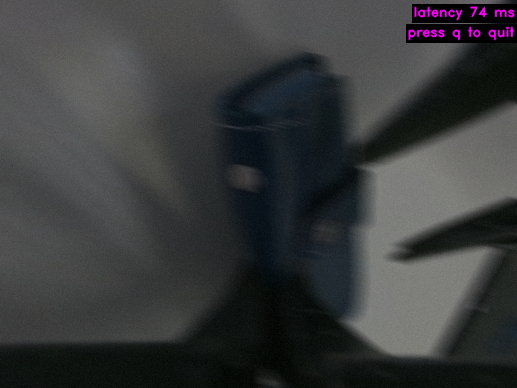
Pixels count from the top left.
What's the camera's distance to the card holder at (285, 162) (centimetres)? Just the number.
10.3

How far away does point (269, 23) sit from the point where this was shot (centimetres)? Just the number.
14.2

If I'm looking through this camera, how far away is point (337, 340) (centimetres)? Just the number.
7.9

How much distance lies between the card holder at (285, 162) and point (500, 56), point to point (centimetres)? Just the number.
6.0

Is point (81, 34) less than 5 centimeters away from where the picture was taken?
No.

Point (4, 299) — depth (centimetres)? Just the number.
10.6

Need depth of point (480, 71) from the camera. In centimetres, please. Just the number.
10.7

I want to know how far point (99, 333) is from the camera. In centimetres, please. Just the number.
12.2

